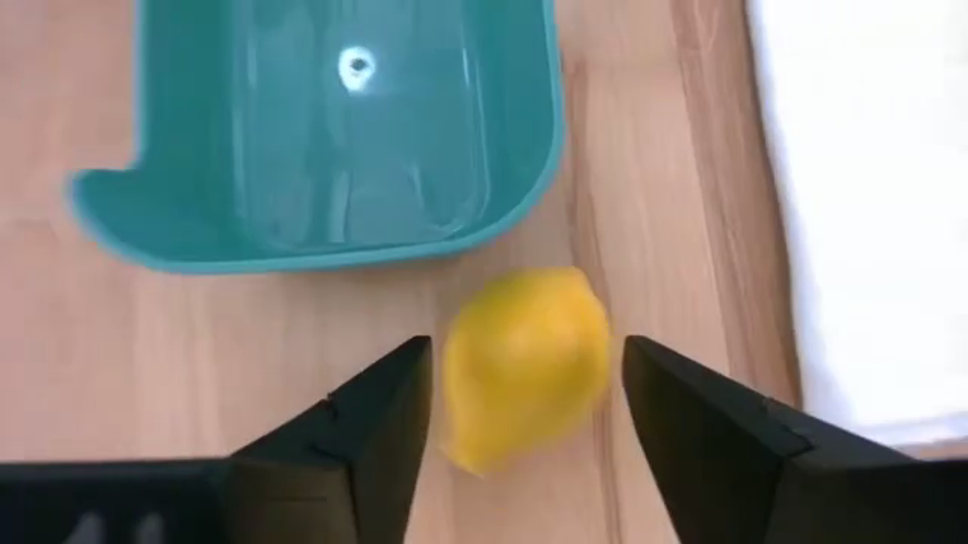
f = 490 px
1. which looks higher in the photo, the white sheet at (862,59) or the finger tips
the white sheet at (862,59)
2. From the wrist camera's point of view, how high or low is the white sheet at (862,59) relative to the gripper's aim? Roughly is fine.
69 mm up
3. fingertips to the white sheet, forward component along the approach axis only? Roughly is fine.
87 mm
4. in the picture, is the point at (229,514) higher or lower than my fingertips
lower
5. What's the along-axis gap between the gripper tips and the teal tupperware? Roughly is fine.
70 mm
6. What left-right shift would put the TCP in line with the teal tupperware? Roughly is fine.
55 mm left
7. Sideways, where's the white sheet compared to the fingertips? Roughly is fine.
119 mm right
